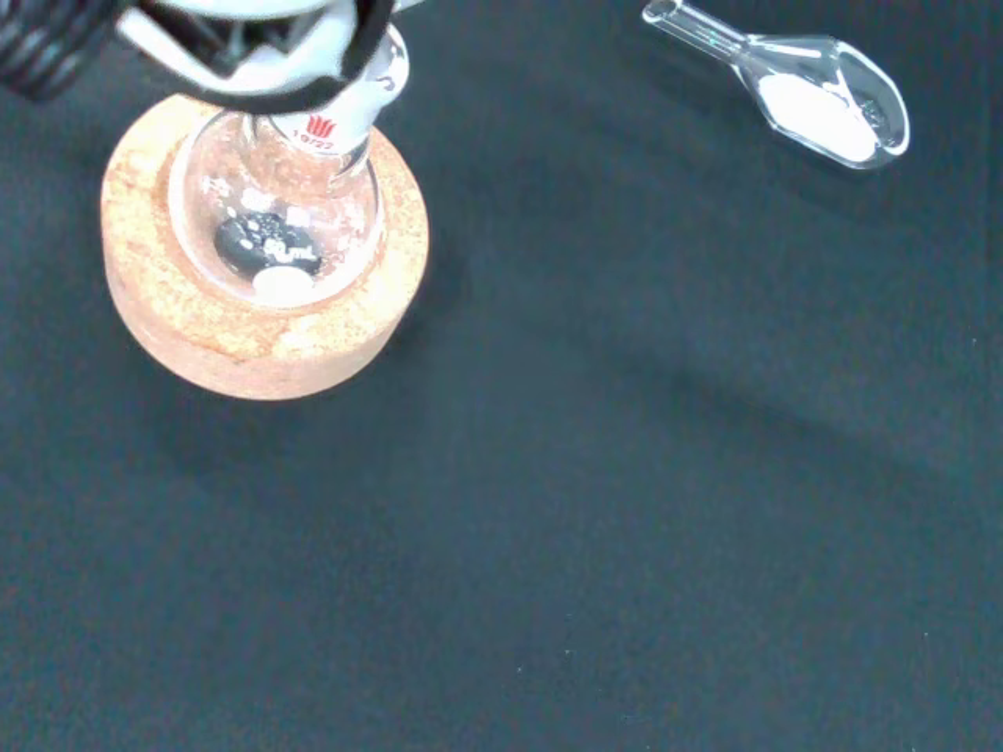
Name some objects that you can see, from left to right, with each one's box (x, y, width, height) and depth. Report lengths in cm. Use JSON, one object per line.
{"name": "cork ring stand", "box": [100, 96, 329, 304], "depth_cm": 22.2}
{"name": "round-bottom glass flask", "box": [168, 27, 239, 282], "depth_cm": 22.4}
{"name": "glass weighing funnel", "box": [643, 0, 268, 169], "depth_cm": 34.7}
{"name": "white powder", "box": [759, 74, 119, 89], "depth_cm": 34.8}

